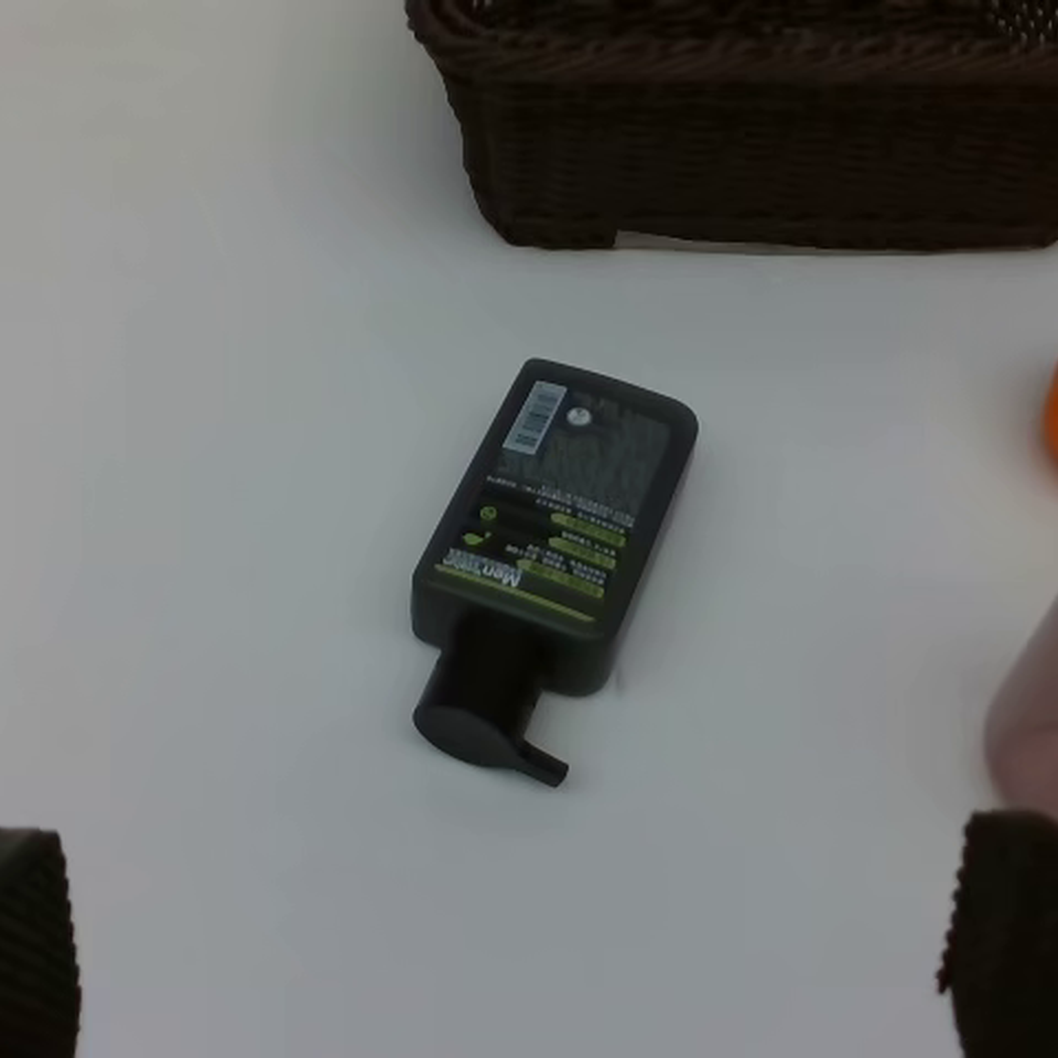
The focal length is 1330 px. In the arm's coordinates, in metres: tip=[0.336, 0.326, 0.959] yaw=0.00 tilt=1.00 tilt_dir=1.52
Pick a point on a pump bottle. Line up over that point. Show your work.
Pump bottle: pixel (556, 532)
Where the gripper would land: below the image
Error right in the image ≈ 0.041 m
Error up in the image ≈ 0.191 m
Image right, in the arm's axes = (cos(yaw), sin(yaw)) = (cos(0.00), sin(0.00)) = (1.000, 0.000)
Image up, in the arm's axes = (-sin(yaw), cos(yaw)) = (0.000, 1.000)
Move = error right · image right + error up · image up = 0.041 · (1.000, 0.000) + 0.191 · (0.000, 1.000) = (0.041, 0.191) m
New position = tip + move = (0.336, 0.326) + (0.041, 0.191) = (0.377, 0.517) m
Length of the move = √(0.041² + 0.191²) = 0.195 m
Already lined up (within 0.02 m)? 0.195 ≥ 0.02, so no
